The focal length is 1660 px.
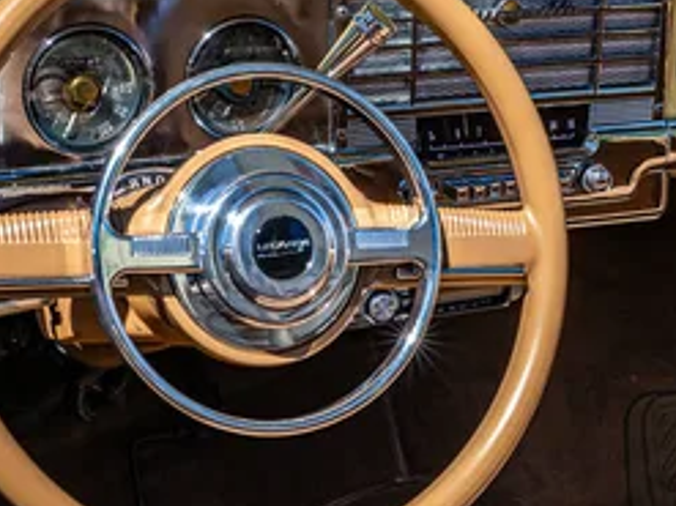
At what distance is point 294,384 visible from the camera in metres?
2.79

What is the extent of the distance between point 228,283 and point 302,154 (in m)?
0.16

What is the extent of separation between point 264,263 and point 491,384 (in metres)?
1.37

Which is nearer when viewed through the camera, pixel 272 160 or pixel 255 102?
pixel 272 160

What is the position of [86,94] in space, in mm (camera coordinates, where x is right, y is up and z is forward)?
(-287, 180, 1917)

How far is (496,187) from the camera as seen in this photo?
2118mm

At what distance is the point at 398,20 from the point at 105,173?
58cm

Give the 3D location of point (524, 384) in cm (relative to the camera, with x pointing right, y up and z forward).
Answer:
(18, -13, 164)

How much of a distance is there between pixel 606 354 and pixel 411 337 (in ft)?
4.67

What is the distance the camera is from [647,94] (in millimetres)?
2223

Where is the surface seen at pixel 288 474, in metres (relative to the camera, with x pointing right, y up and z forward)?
(-0.08, -0.36, 2.70)

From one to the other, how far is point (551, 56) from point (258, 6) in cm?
41

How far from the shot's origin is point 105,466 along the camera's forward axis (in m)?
2.66

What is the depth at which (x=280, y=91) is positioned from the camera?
1992 mm

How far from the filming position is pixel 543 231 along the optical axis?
1682mm

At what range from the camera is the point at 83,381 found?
2577mm

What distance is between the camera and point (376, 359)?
2.85 meters

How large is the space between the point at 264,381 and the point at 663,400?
2.42 ft

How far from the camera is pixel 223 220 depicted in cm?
163
